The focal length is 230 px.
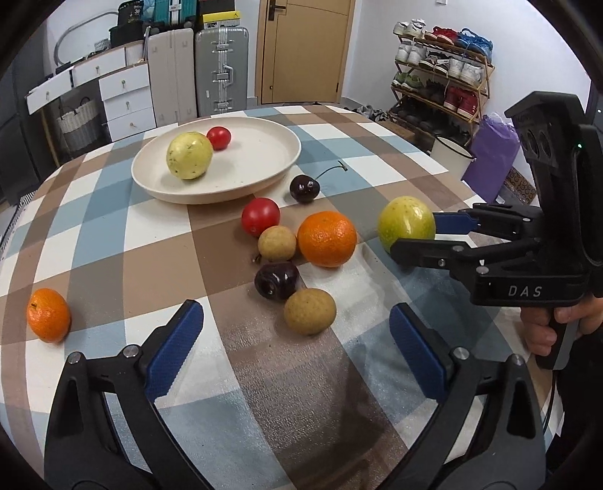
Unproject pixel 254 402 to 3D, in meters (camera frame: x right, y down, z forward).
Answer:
(-0.026, 0.106, 0.119)

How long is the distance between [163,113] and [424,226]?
6.446 feet

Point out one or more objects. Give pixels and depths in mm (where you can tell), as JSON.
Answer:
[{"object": "dark cherry", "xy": [276, 280], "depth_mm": 160}, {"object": "small orange", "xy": [49, 314]}, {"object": "shoe rack", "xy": [440, 75], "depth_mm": 1133}, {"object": "small red tomato", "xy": [218, 138], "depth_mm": 307}, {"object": "cream plate", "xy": [264, 176]}, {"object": "stemmed cherry", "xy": [304, 189], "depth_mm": 246}]

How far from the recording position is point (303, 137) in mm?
396

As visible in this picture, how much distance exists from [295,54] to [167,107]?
1.526 metres

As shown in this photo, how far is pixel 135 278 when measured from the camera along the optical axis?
0.169 m

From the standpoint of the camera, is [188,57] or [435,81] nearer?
[188,57]

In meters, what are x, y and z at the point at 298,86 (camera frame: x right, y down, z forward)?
(0.032, -1.754, 2.294)

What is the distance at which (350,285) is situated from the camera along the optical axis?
7.45 inches

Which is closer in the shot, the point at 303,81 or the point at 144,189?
the point at 144,189

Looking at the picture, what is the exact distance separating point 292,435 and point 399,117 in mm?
2143

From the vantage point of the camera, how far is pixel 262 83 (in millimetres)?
2103

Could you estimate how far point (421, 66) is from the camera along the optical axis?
3.954ft

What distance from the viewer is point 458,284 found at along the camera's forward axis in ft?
0.645

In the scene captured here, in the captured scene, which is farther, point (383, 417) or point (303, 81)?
point (303, 81)

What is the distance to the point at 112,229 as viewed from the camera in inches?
8.05

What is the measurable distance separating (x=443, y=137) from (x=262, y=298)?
1.817m

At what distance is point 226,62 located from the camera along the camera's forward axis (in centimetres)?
133.3
